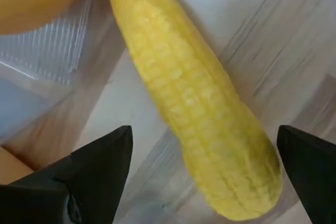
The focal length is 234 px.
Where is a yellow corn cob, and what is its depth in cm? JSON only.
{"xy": [196, 109], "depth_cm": 9.6}
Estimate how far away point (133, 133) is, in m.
0.146
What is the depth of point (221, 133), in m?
0.095
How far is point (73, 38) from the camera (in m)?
0.133
